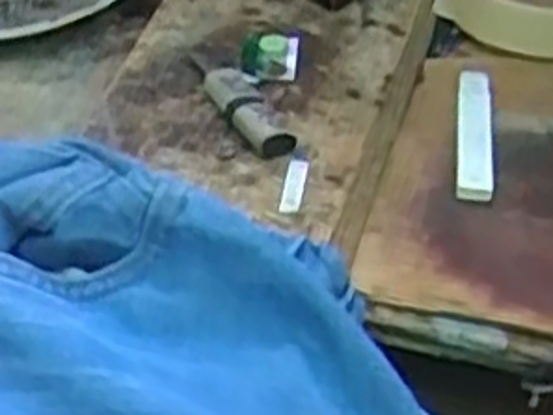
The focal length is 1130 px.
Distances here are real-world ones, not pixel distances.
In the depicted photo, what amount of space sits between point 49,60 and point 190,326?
228 millimetres

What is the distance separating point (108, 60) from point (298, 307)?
237 millimetres

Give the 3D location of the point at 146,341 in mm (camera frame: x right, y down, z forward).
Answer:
(-44, 45, 377)

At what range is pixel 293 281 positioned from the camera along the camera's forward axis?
0.376 m

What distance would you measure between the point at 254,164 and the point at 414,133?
0.086 metres

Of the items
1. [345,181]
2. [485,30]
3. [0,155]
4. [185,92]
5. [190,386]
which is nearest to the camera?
[190,386]

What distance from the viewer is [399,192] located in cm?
48.2

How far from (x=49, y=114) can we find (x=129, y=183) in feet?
0.481

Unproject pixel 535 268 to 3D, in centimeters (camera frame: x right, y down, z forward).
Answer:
(10.2, 2.4, 44.9)

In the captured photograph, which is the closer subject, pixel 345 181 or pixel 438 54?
pixel 345 181

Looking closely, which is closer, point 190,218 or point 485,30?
point 190,218

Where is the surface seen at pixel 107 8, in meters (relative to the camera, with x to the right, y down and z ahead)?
(-0.087, -0.102, 0.572)

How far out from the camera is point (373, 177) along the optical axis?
18.84 inches

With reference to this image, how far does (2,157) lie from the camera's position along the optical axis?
0.404m

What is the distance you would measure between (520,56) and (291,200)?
0.545ft

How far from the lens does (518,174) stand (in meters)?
0.496

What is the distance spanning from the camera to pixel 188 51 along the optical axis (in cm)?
52.7

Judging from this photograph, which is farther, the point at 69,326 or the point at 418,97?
the point at 418,97

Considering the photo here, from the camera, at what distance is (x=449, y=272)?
444mm

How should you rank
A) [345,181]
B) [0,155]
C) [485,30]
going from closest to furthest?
[0,155], [345,181], [485,30]

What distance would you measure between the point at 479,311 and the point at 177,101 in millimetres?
165

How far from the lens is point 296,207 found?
0.448m

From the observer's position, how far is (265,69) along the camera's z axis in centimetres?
51.8
